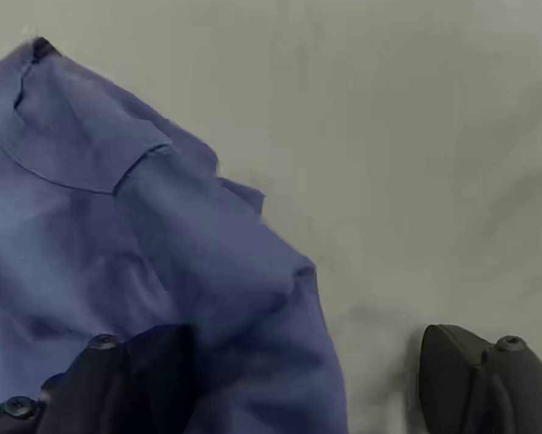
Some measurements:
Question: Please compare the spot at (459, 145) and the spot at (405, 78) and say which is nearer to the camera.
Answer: the spot at (459, 145)

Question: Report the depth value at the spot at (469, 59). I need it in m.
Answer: That's 0.178 m.

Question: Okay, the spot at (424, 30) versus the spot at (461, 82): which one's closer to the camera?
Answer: The spot at (461, 82), it seems.

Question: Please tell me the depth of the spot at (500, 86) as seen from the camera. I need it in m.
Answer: Somewhere near 0.165 m.

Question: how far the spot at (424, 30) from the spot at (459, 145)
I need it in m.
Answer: About 0.105 m, straight-line.

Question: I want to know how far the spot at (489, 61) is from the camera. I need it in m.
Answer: Roughly 0.177 m.

